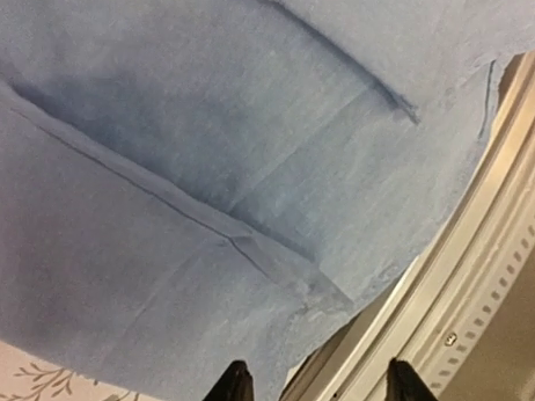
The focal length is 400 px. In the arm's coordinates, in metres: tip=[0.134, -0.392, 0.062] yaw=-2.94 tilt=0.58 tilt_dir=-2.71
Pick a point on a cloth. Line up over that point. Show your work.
Cloth: at (195, 176)
Going straight down, the gripper lands at: (242, 285)
Gap right in the image ≈ -0.010 m
Gap up in the image ≈ 0.042 m
Image right, in the arm's axes = (cos(yaw), sin(yaw)) = (cos(-2.94), sin(-2.94)) = (-0.980, -0.200)
Image up, in the arm's axes = (-sin(yaw), cos(yaw)) = (0.200, -0.980)
Move = gap right * image right + gap up * image up = -0.010 * (-0.980, -0.200) + 0.042 * (0.200, -0.980) = (0.018, -0.039) m
Target = tip + move = (0.134, -0.392) + (0.018, -0.039) = (0.152, -0.431) m
Length of the move = sqrt(0.018^2 + (-0.039)^2) = 0.043 m
Lined up before moving (within 0.02 m)? 0.043 >= 0.02, so no
